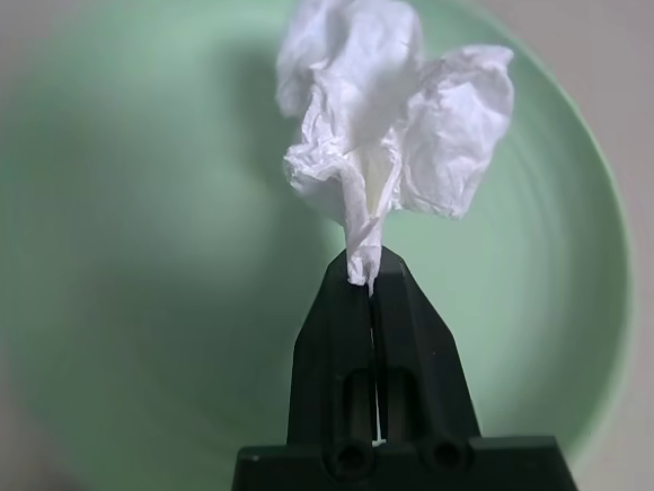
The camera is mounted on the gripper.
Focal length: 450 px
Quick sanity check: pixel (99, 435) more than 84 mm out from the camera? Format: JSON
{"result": true}
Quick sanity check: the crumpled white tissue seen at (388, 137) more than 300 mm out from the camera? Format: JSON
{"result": false}
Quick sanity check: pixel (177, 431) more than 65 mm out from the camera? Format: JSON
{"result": true}
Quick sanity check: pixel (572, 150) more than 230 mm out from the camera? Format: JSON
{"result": false}
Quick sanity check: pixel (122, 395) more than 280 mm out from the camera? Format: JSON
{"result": false}
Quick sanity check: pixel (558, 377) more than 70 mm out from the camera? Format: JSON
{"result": true}
